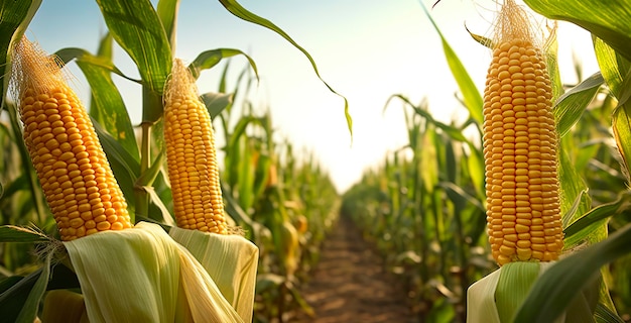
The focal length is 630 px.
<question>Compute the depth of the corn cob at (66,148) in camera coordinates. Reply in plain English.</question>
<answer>It's roughly 0.553 m from the lens.</answer>
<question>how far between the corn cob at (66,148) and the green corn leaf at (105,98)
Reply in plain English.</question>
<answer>0.193 m</answer>
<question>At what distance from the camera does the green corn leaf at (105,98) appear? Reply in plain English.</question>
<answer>Approximately 0.733 m.</answer>
